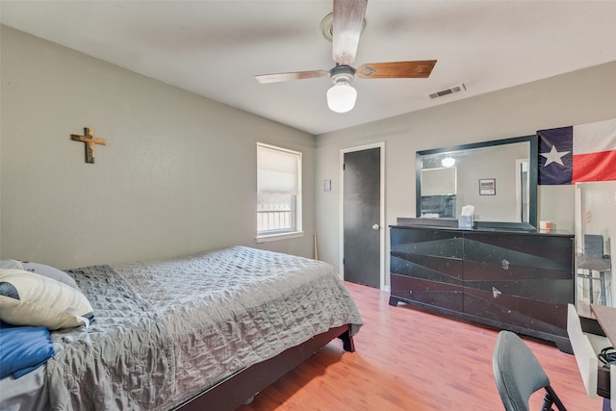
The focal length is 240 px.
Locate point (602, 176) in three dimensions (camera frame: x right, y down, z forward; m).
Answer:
(2.62, -0.26, 2.15)

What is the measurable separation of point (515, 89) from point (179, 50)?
329 cm

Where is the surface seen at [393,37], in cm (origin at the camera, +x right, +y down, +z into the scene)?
(63, -125, 179)

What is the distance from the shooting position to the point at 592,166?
2.19m

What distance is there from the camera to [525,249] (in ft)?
7.26

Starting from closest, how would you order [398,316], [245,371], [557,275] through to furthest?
[245,371]
[557,275]
[398,316]

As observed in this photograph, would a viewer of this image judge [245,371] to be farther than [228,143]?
No

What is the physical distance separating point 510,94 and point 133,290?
386 centimetres

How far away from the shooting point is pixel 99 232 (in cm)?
213

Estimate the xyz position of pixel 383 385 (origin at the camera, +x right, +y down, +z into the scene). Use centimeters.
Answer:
(53, 127, 170)

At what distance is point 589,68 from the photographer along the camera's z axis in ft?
7.22

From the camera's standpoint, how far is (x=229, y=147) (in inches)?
122

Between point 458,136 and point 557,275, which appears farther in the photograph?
point 458,136

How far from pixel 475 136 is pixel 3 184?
431cm

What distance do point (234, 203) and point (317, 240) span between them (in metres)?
1.78

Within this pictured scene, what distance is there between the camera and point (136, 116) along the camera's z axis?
2.33 meters

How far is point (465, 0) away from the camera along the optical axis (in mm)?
1476

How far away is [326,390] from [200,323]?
1.03 metres

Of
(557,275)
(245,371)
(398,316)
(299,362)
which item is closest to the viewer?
(245,371)

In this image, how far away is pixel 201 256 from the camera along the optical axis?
254 cm

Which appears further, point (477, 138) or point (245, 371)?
point (477, 138)

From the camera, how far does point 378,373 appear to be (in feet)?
5.96

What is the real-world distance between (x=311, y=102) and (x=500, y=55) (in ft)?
5.96
